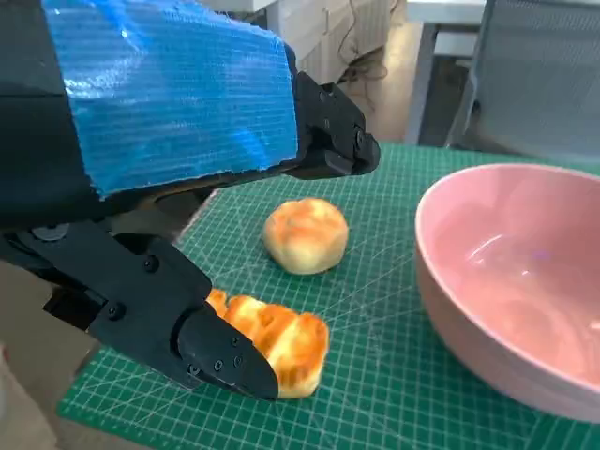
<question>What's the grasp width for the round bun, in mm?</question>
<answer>Around 78 mm, I'd say.</answer>
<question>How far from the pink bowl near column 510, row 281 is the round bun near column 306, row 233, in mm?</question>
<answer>They're about 182 mm apart.</answer>
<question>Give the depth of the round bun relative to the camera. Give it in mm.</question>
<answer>I'd say 315 mm.</answer>
